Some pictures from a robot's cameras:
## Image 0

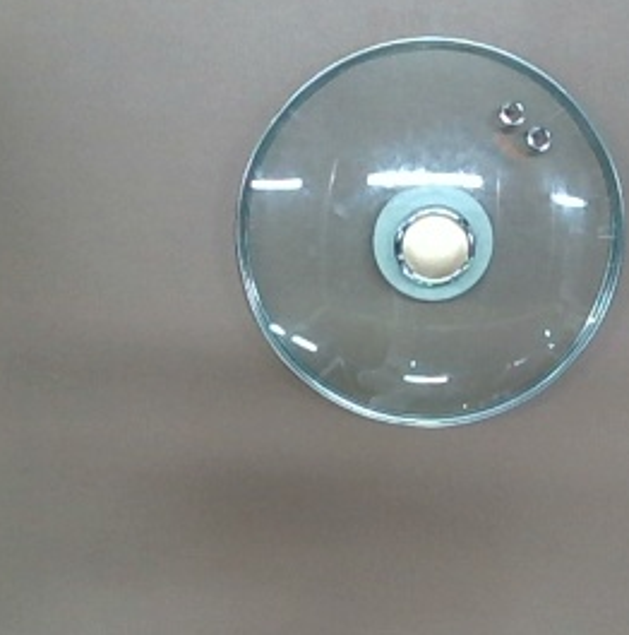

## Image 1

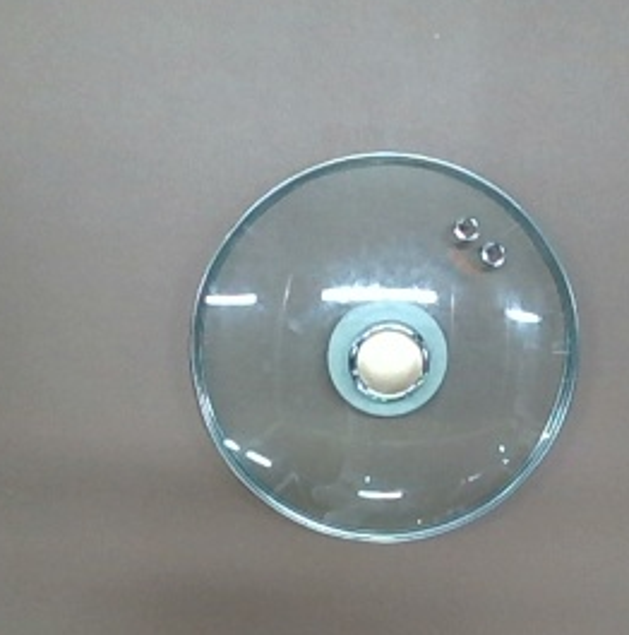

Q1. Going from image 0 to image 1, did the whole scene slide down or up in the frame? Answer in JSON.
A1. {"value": "down"}

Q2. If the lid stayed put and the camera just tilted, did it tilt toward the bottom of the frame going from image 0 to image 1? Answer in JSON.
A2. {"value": "no"}

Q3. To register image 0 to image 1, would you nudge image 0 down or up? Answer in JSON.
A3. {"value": "down"}

